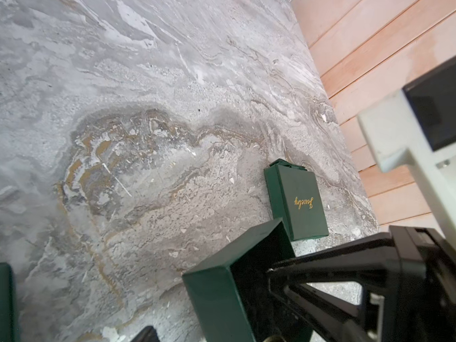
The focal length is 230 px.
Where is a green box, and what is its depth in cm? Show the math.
Position in the image: (295, 198)
Edge pixels: (287, 162), (303, 238)
Apparent size = sqrt((303 - 287)^2 + (238 - 162)^2) = 78 px
Physical size: about 9.0 cm
Depth = focal length * physical size / apparent size = 230 * 9.0 / 78 = 26.5 cm
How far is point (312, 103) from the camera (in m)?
0.428
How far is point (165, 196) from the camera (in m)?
0.179
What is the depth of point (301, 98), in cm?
39.9
